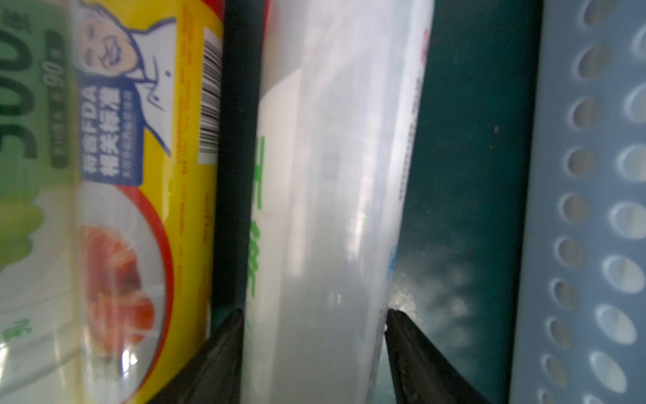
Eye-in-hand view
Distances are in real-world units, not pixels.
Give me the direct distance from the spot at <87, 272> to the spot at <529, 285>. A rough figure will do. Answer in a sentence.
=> Going straight from the spot at <87, 272> to the spot at <529, 285> covers 16 cm.
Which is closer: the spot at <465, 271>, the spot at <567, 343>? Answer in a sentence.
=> Between the spot at <465, 271> and the spot at <567, 343>, the one closer to the camera is the spot at <567, 343>.
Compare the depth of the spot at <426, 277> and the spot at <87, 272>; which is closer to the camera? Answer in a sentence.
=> When the spot at <426, 277> and the spot at <87, 272> are compared by distance to the camera, the closer is the spot at <87, 272>.
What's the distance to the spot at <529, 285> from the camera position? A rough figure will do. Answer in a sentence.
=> The spot at <529, 285> is at a depth of 9 cm.
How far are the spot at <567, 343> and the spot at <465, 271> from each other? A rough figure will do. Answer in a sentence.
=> Measured in 3D, the distance from the spot at <567, 343> to the spot at <465, 271> is 4 cm.
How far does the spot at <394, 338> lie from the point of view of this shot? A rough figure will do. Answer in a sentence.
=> From where the picture was taken, the spot at <394, 338> is about 9 cm away.
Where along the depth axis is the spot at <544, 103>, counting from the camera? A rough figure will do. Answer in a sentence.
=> The camera's distance to the spot at <544, 103> comes out to 8 cm.
